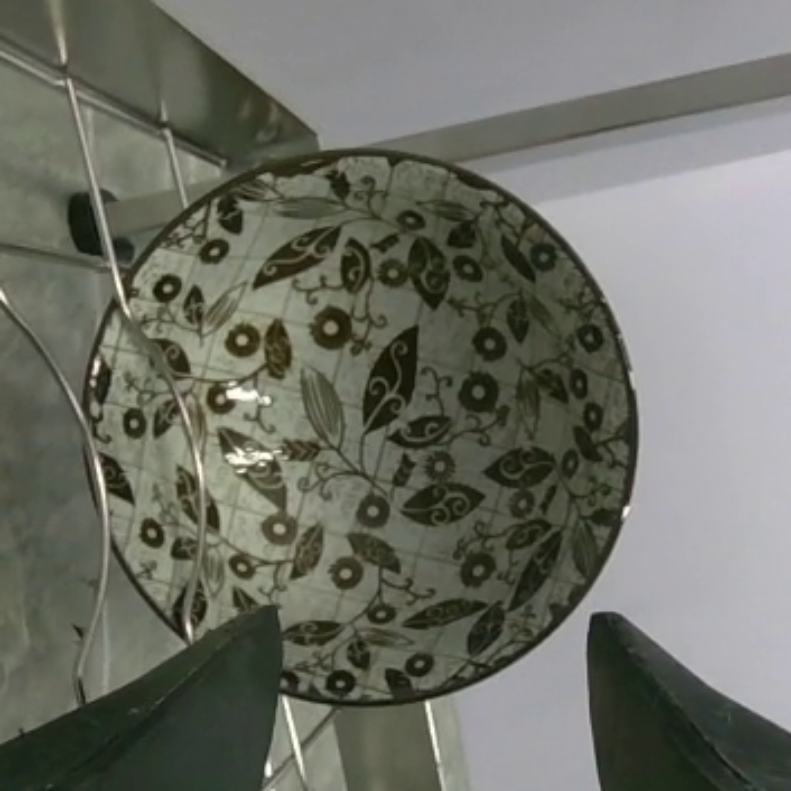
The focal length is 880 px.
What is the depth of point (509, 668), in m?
0.632
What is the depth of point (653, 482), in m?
0.605
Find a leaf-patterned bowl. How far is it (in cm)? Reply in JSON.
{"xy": [386, 343], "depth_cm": 20.0}
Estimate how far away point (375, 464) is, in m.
0.204
